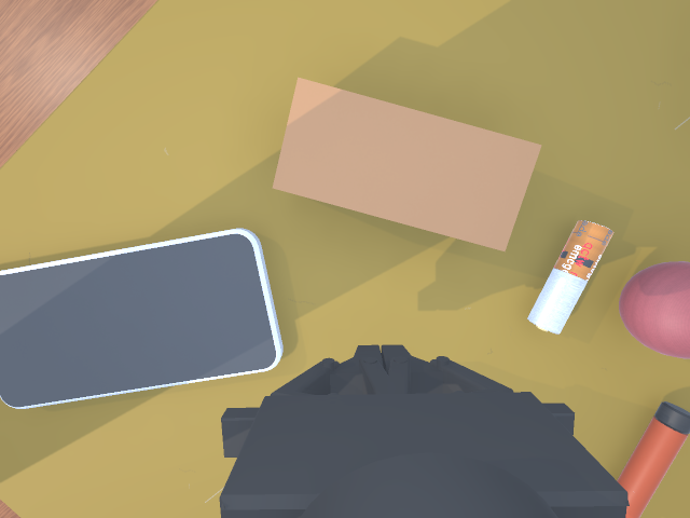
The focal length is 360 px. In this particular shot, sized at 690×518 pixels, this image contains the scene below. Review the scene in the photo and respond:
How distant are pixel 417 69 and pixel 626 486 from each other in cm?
22.1

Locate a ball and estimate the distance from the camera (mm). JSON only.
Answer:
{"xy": [659, 308], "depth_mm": 140}

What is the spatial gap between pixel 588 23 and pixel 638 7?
21mm

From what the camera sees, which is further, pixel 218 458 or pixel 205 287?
pixel 218 458

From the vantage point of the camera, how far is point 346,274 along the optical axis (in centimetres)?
17.2

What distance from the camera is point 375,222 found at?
168 mm

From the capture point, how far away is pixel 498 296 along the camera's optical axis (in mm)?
172

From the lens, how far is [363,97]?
12.6 centimetres

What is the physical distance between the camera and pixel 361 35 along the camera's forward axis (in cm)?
15.5

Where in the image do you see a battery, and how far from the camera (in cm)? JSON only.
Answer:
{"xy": [569, 275], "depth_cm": 15.6}

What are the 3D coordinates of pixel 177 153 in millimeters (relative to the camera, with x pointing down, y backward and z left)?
(-48, -165, 77)

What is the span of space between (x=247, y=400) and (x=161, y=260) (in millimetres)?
82

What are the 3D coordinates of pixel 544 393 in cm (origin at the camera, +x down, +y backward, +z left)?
(6.7, -17.9, -9.9)

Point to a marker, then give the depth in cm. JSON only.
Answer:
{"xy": [653, 455], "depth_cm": 17.0}

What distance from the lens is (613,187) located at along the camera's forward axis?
162 millimetres

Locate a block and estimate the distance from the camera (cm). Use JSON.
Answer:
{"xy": [403, 164], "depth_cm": 13.0}

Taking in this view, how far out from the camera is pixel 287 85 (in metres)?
0.159

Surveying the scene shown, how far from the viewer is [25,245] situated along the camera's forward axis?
174mm

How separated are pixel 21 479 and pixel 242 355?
0.486ft

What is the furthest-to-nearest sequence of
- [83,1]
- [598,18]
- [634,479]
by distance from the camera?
1. [83,1]
2. [634,479]
3. [598,18]

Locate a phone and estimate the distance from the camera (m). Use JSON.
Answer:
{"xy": [136, 319], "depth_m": 0.170}

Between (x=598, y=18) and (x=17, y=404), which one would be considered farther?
(x=17, y=404)
